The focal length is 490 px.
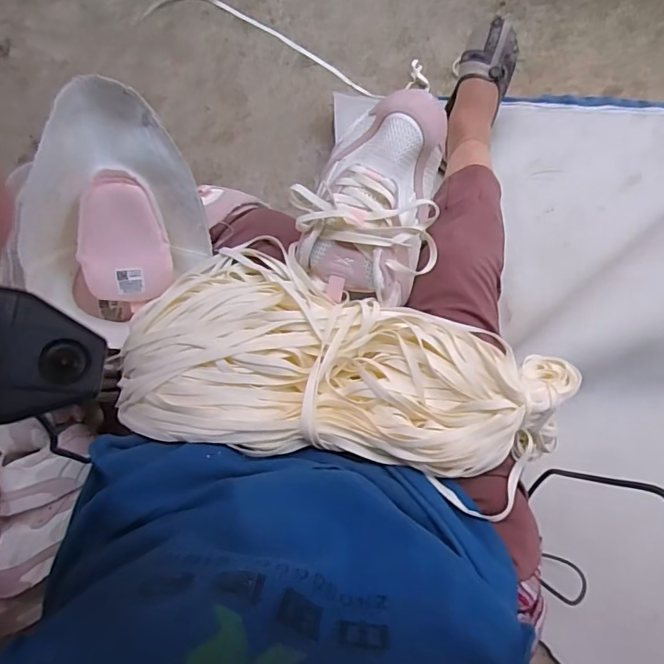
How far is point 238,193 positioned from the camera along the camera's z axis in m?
0.707

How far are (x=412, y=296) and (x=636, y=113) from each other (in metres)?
0.681

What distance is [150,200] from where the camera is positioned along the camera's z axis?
473mm

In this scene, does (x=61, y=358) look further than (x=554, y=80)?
No

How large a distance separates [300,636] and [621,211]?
842 mm

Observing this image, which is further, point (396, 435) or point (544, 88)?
point (544, 88)

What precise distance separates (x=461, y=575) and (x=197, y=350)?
10.59 inches

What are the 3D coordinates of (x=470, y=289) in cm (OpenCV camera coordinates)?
(14.0, -4.3, 49.5)

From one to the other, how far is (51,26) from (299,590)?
1.137m

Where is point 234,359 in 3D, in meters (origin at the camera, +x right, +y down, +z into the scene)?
(-0.084, 0.024, 0.424)

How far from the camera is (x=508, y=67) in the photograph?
0.758 m

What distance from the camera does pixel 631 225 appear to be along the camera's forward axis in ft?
2.699

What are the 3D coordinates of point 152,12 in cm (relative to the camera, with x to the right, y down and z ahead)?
(-36.2, -64.4, 98.8)

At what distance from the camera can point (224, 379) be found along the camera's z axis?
42.1 cm

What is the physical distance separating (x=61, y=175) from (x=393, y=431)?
0.357 meters

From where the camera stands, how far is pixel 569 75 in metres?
0.902

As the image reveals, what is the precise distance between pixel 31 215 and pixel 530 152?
0.782 meters

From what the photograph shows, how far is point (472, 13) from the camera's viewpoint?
944mm

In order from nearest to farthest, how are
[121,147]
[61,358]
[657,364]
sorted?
[61,358] < [121,147] < [657,364]

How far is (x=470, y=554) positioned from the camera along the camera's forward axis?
0.378 metres

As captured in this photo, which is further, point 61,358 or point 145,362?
point 145,362

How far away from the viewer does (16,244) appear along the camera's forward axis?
15.81 inches

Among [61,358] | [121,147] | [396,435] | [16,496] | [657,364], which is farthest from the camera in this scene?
[657,364]
